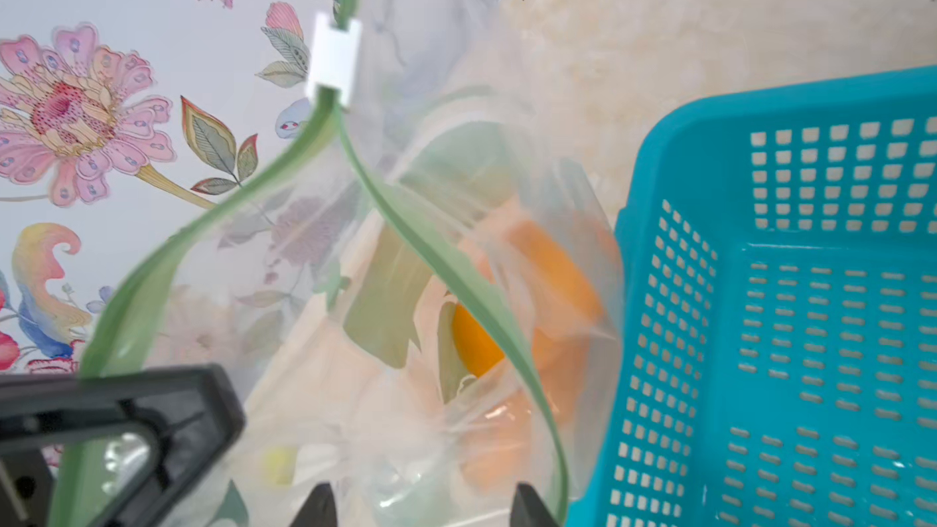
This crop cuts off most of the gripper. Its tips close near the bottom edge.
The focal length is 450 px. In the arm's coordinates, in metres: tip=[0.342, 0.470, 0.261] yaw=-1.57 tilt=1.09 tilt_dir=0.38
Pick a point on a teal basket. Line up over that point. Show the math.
Teal basket: pixel (828, 515)
Where the gripper would land: (641, 526)
Error right in the image ≈ 0.080 m
Error up in the image ≈ 0.006 m
Image right, in the arm's axes = (cos(yaw), sin(yaw)) = (cos(-1.57), sin(-1.57)) = (0.001, -1.000)
Image up, in the arm's axes = (-sin(yaw), cos(yaw)) = (1.000, 0.001)
Move = error right × image right + error up × image up = 0.080 × (0.001, -1.000) + 0.006 × (1.000, 0.001) = (0.006, -0.080) m
Target = tip + move = (0.342, 0.470) + (0.006, -0.080) = (0.348, 0.390) m
Length of the move = √(0.006² + (-0.080)²) = 0.080 m
Lined up to begin with (within 0.02 m)? 0.080 ≥ 0.02, so no
